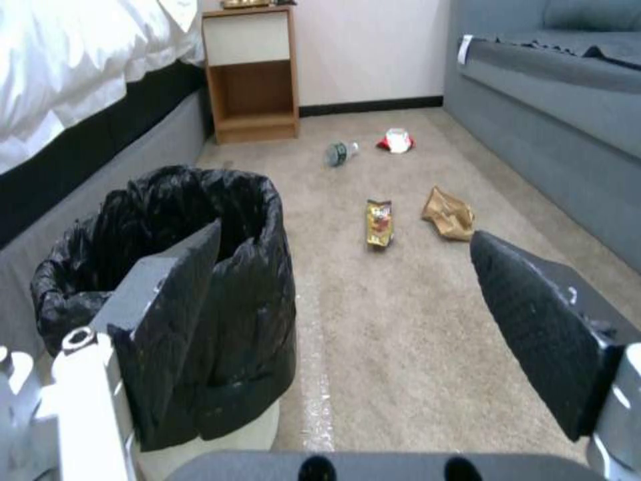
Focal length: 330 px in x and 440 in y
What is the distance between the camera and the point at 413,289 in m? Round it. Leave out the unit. 0.7
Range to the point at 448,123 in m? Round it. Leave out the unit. 1.6
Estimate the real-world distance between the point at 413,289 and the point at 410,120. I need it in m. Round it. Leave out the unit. 1.2
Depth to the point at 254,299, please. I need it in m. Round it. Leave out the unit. 0.3
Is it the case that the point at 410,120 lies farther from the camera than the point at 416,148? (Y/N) Y
